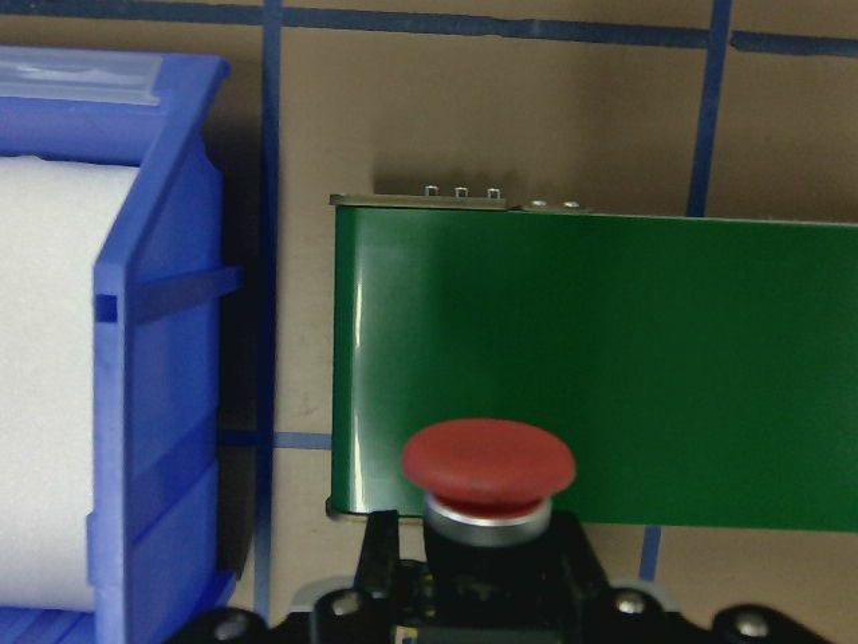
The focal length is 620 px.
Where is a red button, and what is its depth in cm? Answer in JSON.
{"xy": [484, 466], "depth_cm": 13.5}
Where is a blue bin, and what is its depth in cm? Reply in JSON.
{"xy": [114, 108], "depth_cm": 28.1}
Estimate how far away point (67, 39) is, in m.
0.341
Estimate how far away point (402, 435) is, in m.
0.304
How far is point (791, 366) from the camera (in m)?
0.296
